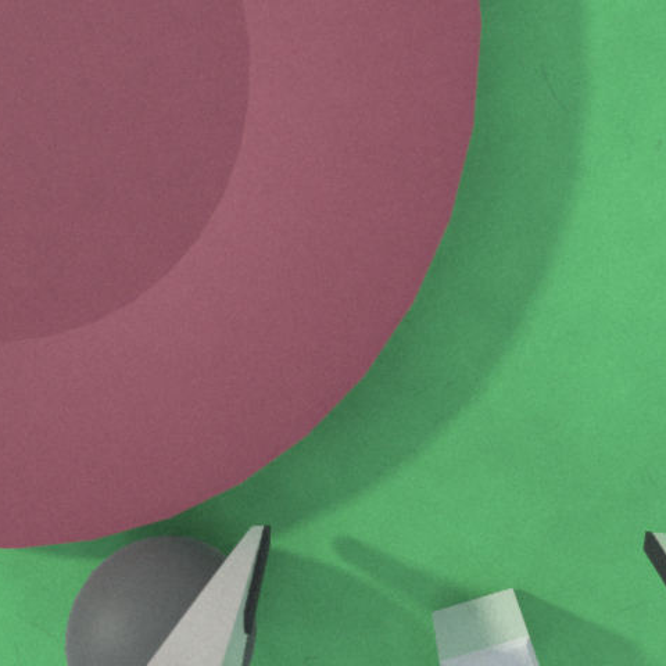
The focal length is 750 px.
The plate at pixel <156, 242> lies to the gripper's left.
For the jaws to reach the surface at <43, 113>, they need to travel 8.5 cm to the left, 8.9 cm up and 1.1 cm forward.
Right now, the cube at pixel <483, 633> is 2.3 cm from the gripper tips.
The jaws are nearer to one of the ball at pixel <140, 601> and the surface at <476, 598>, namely the surface at <476, 598>.
